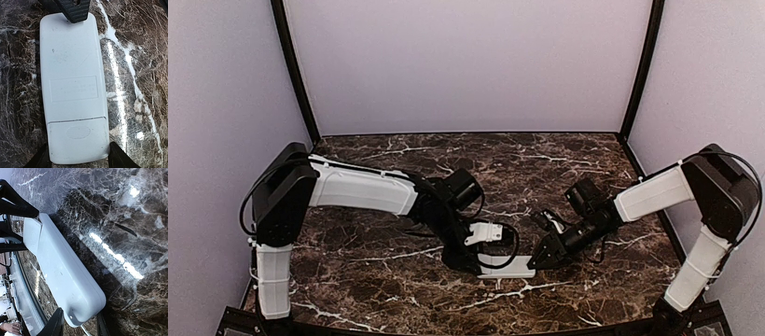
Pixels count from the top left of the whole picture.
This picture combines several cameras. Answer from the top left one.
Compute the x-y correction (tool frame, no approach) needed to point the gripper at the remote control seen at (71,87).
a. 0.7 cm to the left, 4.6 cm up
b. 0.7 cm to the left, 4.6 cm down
a.

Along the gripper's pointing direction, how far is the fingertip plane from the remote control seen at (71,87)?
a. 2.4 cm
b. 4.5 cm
a.

